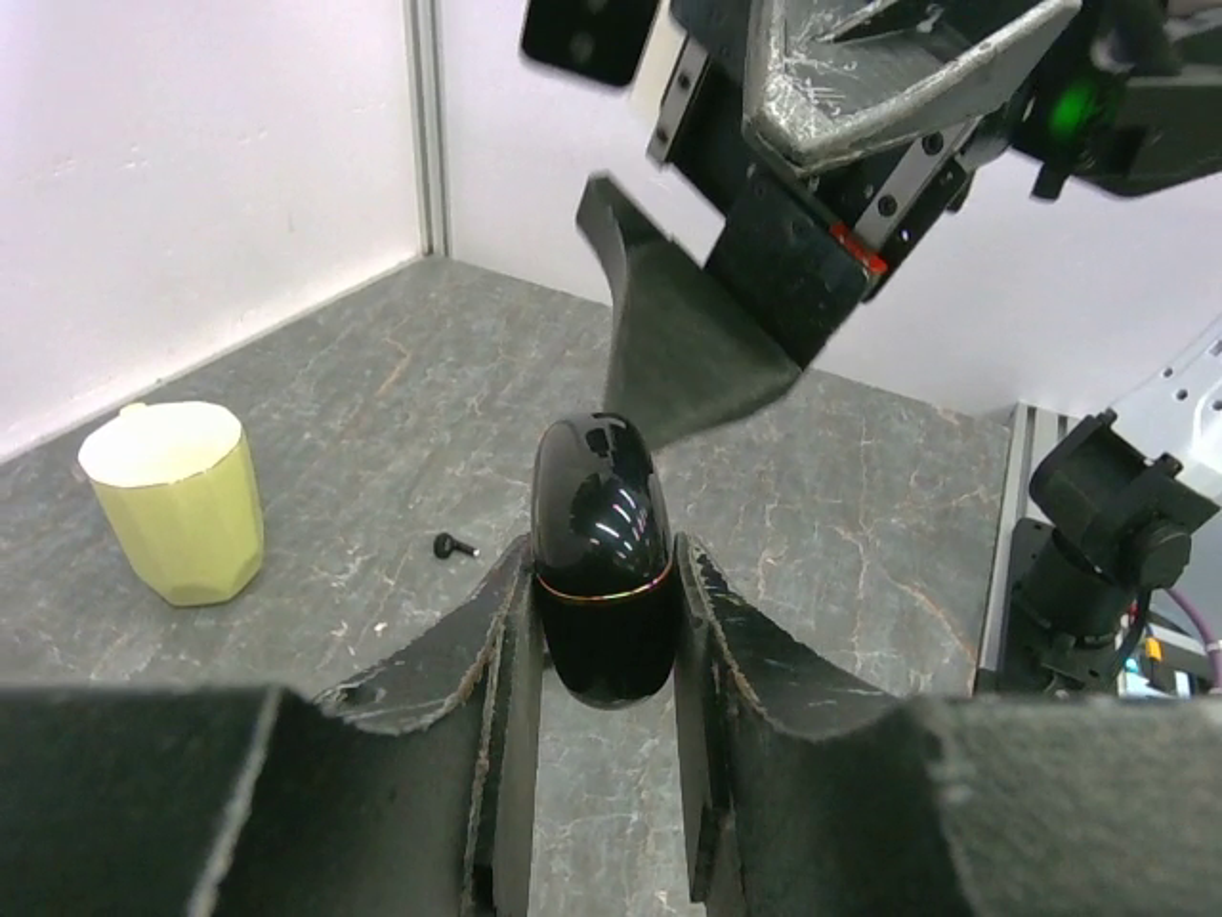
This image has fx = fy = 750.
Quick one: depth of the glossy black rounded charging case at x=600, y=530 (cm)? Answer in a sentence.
From the viewpoint of this photo, the glossy black rounded charging case at x=600, y=530 is 11.3 centimetres away.
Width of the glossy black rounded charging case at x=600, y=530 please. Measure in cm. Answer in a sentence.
The glossy black rounded charging case at x=600, y=530 is roughly 2.2 centimetres across.
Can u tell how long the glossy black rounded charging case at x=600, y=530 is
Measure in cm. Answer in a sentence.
The longest visible dimension of the glossy black rounded charging case at x=600, y=530 is 4.9 centimetres.
